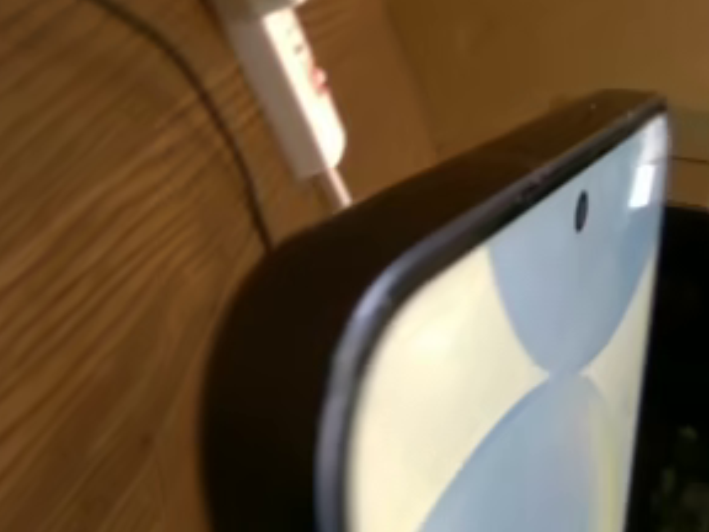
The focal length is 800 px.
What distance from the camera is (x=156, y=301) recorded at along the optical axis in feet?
1.166

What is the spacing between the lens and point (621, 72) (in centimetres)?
84.9

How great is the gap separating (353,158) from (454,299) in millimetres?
590

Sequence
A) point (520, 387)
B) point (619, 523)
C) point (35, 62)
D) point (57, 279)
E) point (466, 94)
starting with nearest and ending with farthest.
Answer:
1. point (520, 387)
2. point (619, 523)
3. point (57, 279)
4. point (35, 62)
5. point (466, 94)

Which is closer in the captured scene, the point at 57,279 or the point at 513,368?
the point at 513,368

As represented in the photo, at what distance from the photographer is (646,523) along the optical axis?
0.460 feet

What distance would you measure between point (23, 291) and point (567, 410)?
246 mm

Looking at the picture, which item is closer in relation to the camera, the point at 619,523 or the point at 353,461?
the point at 353,461

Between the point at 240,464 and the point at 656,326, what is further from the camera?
the point at 656,326

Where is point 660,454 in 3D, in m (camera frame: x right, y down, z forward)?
(0.061, 0.037, 0.150)

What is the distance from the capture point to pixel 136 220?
0.358 meters

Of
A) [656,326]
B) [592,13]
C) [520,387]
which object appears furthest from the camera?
[592,13]

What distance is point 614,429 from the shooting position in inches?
3.74

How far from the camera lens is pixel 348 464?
0.046m

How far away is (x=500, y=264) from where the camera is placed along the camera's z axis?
0.201 ft

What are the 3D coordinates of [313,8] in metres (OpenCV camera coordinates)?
(-0.028, -0.196, 0.642)

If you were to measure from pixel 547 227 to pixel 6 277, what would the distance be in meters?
0.250

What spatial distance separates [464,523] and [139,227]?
1.030 ft

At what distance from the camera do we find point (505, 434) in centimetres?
6.5

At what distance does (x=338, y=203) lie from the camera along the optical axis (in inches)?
22.36

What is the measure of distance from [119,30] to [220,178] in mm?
85

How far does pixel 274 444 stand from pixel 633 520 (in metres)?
0.117

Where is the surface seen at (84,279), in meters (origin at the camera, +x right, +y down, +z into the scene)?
(-0.099, 0.006, 0.316)
